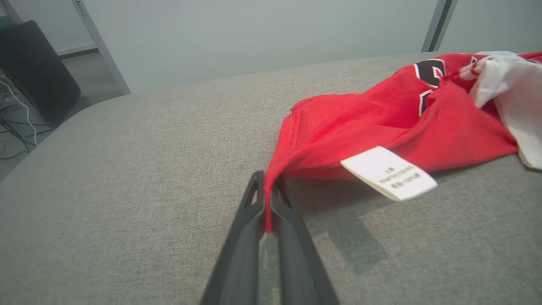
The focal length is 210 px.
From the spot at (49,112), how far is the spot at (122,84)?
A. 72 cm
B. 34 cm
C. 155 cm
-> A
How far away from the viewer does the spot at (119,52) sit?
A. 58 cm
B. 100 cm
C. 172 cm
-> A
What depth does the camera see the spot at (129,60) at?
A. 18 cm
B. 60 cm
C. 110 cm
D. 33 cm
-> B
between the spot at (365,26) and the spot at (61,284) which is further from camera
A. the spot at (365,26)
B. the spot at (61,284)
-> A
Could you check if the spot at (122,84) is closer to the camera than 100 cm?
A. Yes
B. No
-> A
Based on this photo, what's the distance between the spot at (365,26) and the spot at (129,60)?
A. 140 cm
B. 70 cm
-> B
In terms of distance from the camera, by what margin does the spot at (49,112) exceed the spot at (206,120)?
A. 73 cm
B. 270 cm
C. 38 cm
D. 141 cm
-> A
